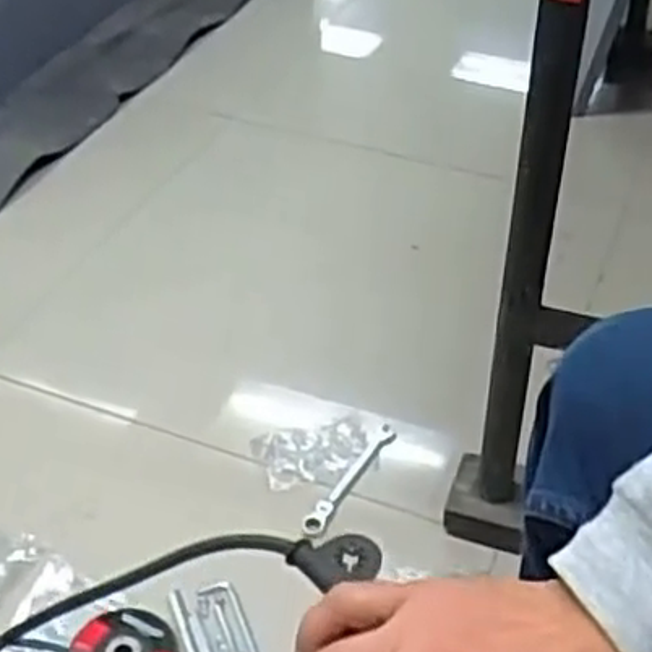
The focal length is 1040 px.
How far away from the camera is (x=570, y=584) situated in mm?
400

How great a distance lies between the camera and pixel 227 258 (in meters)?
1.357

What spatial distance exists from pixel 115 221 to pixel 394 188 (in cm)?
35.8

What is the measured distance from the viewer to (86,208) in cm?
130.8

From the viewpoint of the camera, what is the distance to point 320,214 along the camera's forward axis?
4.418 feet

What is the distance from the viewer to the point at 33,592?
0.898m

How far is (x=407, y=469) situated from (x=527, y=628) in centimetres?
85.3

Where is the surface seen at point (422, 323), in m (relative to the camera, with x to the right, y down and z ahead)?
(0.128, -0.004, 1.370)

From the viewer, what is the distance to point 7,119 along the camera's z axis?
1.487 meters

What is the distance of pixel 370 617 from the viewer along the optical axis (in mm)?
393

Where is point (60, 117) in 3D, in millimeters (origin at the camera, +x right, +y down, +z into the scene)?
(-392, -310, 1549)

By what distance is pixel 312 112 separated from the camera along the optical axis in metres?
1.779

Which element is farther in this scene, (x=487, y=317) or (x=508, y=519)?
(x=487, y=317)

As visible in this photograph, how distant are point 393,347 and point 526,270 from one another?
0.592 m

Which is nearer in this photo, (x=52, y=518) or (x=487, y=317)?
(x=52, y=518)

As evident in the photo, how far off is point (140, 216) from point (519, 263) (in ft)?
2.179

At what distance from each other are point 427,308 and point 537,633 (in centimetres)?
99.8

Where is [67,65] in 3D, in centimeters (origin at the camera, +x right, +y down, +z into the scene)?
(-38.6, -39.0, 155.8)

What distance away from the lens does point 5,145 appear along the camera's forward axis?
148.5 cm

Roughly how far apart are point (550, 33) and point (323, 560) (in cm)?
39.0
